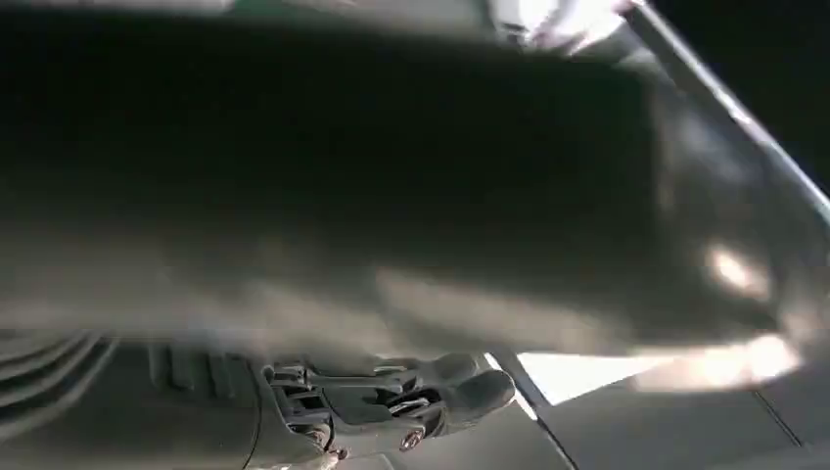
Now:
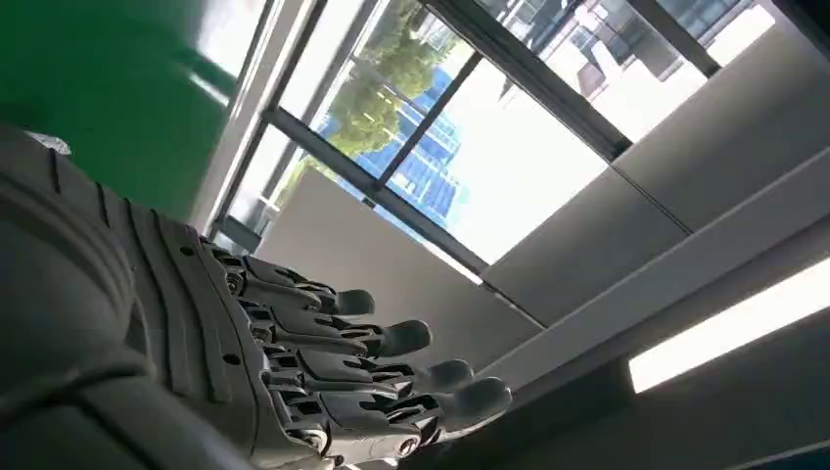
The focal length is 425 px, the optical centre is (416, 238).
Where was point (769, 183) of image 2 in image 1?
out of view
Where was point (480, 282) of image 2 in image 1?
[538, 413]
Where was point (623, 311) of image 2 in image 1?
out of view
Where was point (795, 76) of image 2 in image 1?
out of view
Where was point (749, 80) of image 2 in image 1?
out of view
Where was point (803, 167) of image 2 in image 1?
out of view
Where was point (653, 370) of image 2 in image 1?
out of view
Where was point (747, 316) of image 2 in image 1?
out of view
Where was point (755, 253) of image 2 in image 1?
out of view
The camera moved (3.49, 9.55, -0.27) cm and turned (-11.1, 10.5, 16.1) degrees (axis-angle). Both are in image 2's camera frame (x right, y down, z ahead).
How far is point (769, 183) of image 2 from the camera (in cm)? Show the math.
Same point in image 1: out of view, so can't triangulate
Estimated depth ≈ 273.6 cm
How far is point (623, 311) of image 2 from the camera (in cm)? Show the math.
Same point in image 1: out of view, so can't triangulate
Estimated depth ≈ 320.8 cm
